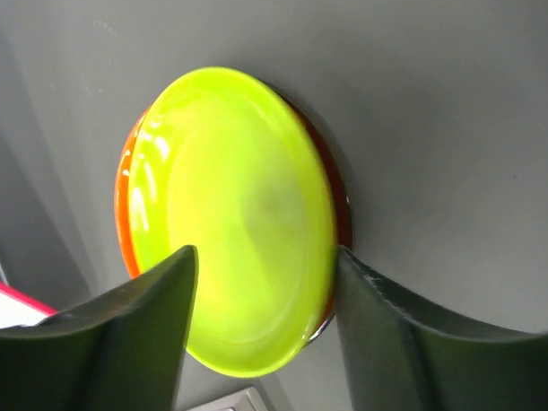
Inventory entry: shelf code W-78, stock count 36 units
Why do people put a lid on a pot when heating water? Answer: It keeps the heat in so the water boils sooner.
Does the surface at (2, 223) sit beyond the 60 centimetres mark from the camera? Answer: no
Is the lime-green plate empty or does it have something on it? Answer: The lime-green plate is empty.
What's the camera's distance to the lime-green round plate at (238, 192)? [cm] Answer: 17.9 centimetres
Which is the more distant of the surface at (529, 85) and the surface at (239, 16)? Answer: the surface at (239, 16)
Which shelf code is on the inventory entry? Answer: W-78
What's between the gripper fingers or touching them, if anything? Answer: the edge of a lime-green plate
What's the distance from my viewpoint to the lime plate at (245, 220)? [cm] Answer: 17.8 centimetres
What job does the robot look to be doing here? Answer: stacking or unstacking plates
